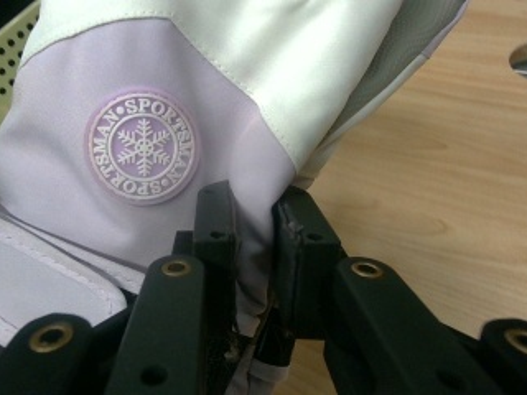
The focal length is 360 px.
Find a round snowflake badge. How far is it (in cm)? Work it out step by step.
Location: (142, 139)
Endpoints: (143, 92), (143, 203)
Apparent size = 203 - 92 = 111 px
True size ≈ 2.8 cm
Depth = focal length · true size / apparent size = 360 · 2.8 / 111 = 9.1 cm
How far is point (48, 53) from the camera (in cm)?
9.0
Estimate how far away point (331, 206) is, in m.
0.250
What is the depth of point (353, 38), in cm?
8.3
